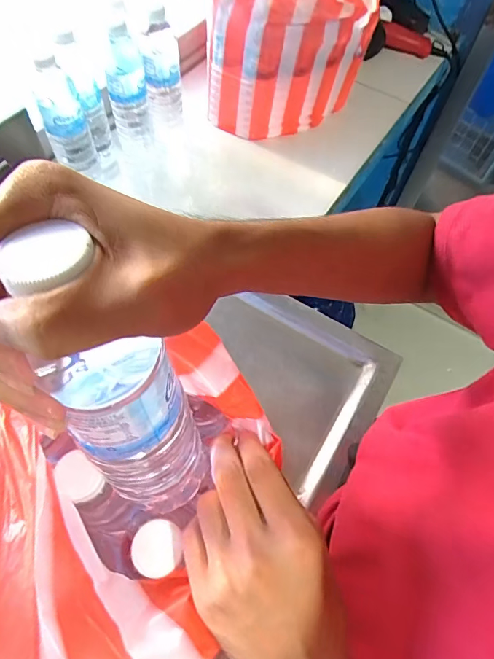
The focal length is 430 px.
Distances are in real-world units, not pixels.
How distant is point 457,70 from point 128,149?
0.79 m

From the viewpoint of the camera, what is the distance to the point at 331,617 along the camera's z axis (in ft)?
0.75

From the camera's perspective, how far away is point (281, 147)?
0.80 m

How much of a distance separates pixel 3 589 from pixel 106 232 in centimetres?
17.5

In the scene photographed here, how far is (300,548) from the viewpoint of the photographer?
0.21 metres

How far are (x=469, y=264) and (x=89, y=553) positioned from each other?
0.30 m

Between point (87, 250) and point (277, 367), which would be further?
point (277, 367)

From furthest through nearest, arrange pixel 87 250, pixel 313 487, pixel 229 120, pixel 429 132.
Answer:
pixel 429 132
pixel 229 120
pixel 313 487
pixel 87 250

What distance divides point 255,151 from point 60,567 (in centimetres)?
72.0

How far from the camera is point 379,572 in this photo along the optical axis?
0.28m

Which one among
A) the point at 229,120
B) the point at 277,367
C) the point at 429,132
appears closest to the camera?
the point at 277,367

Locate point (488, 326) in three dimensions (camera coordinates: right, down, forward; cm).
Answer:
(16.6, -0.2, 29.2)

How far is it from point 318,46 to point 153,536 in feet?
2.43

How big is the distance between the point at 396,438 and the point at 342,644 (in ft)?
0.53

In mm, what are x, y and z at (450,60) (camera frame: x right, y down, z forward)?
(465, -613, 972)

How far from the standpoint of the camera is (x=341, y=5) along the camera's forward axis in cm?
63.2

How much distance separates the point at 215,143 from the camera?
0.78m

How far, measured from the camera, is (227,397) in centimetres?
27.1

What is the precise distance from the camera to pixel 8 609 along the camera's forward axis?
7.64 inches

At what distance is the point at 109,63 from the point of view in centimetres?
65.1

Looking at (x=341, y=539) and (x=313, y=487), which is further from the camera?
(x=313, y=487)

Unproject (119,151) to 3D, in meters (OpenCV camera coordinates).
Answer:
(-0.224, -0.312, 0.746)
